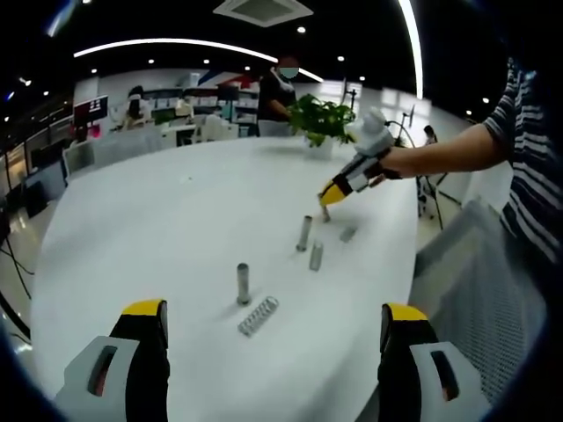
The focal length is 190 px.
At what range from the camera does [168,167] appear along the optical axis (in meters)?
0.61

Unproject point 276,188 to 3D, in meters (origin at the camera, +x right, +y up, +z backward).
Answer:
(-0.003, 0.079, -0.489)

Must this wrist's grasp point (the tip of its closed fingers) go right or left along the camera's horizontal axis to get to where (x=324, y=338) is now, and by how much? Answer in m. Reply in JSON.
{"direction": "right", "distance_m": 0.045}

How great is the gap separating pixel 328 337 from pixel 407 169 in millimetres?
292

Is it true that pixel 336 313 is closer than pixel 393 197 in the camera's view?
Yes

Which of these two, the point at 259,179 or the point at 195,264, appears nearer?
the point at 195,264

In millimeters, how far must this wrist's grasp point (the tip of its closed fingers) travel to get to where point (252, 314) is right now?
81

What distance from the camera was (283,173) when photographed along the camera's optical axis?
61.2 cm

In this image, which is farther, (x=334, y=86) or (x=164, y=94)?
(x=334, y=86)

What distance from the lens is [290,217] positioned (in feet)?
1.21

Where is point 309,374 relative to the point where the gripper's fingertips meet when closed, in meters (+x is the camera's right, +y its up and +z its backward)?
(0.026, -0.087, -0.011)

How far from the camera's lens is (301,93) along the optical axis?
469.7cm

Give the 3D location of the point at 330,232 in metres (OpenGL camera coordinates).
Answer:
(0.097, -0.026, -0.336)

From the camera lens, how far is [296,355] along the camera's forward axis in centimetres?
14.5

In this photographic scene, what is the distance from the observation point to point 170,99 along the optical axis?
3322mm

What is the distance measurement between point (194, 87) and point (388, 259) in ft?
17.41

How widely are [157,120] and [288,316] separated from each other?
3897 millimetres

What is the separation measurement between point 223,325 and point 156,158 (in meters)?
0.87

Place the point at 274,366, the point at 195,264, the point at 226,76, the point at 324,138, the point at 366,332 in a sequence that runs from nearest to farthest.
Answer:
the point at 274,366 → the point at 366,332 → the point at 195,264 → the point at 324,138 → the point at 226,76

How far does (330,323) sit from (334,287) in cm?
5.6

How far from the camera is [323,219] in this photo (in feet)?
1.23

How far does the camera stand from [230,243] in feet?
0.93

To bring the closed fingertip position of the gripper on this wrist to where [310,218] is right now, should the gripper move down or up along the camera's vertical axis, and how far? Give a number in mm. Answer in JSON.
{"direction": "up", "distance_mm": 58}

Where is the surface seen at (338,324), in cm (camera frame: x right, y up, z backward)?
(6.8, -12.0, -17.7)

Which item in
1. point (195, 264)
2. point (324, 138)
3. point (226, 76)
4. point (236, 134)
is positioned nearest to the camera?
point (195, 264)

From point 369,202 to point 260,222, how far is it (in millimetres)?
324

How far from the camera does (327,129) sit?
79.0 centimetres
